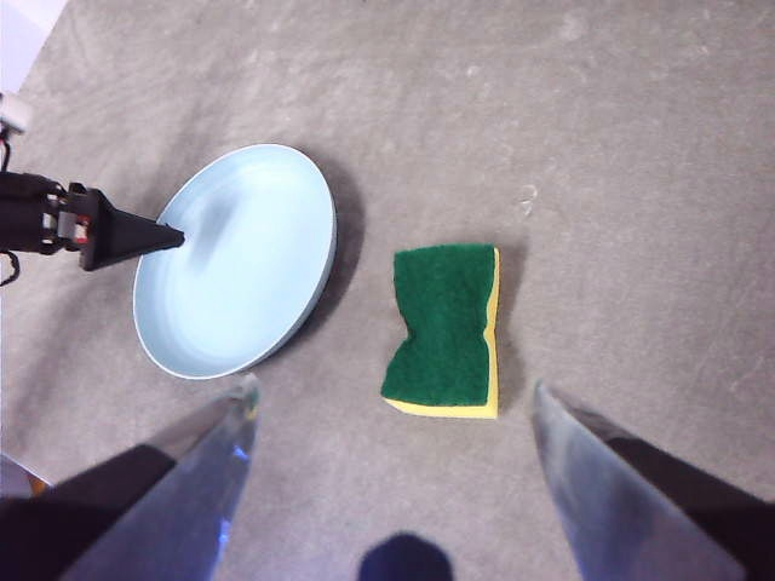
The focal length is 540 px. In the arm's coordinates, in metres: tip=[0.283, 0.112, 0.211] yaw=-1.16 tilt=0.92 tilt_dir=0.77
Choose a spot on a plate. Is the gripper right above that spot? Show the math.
Plate: pixel (222, 299)
Spot straight below the gripper: (545, 491)
Error right in the picture ~ -0.242 m
Error up in the picture ~ 0.156 m
Picture right, in the arm's axes = (cos(yaw), sin(yaw)) = (cos(-1.16), sin(-1.16)) = (0.399, -0.917)
Picture up, in the arm's axes = (-sin(yaw), cos(yaw)) = (0.917, 0.399)
Move = error right * picture right + error up * picture up = -0.242 * (0.399, -0.917) + 0.156 * (0.917, 0.399) = (0.046, 0.284) m
Target = tip + move = (0.283, 0.112) + (0.046, 0.284) = (0.329, 0.396) m
Length of the move = sqrt(0.046**2 + 0.284**2) = 0.288 m
Lined up (within 0.02 m)? 0.288 >= 0.02, so no
